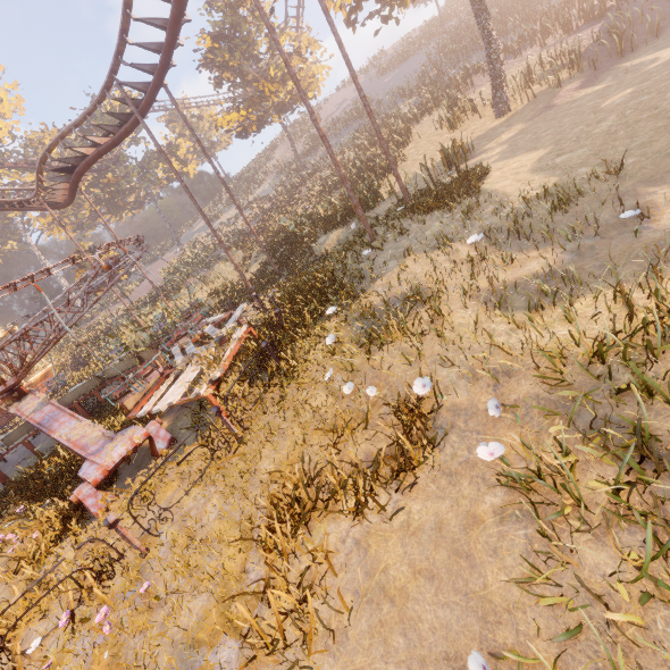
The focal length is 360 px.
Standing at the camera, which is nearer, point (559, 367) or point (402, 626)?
point (402, 626)

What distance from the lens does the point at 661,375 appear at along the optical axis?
9.96 feet

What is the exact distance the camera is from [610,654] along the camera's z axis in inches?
81.0

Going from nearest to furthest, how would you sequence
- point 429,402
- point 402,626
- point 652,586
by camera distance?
point 652,586
point 402,626
point 429,402

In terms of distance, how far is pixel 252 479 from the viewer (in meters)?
5.23

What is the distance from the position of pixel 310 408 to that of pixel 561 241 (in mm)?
5242

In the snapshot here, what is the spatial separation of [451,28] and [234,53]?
3112cm

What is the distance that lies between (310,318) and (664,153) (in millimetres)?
7487

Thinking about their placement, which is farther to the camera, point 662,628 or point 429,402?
point 429,402

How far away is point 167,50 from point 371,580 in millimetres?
16327

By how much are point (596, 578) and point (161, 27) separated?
1678cm

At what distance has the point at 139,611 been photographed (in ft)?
13.8

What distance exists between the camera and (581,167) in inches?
312

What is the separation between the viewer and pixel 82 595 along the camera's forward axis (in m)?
4.94

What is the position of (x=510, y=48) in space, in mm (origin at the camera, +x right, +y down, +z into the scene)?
(12298, -20144, 25085)

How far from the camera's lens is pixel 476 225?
27.5 ft

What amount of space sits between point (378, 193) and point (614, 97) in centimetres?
939

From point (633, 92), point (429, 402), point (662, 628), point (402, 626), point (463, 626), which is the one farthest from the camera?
point (633, 92)

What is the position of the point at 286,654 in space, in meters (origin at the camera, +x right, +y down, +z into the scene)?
(-0.40, 2.63, 3.07)

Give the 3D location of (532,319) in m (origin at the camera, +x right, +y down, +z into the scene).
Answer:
(2.46, -0.20, 4.57)

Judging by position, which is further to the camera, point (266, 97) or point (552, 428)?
point (266, 97)

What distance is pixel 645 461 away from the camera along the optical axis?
263cm

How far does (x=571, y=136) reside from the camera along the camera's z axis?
9.93 metres
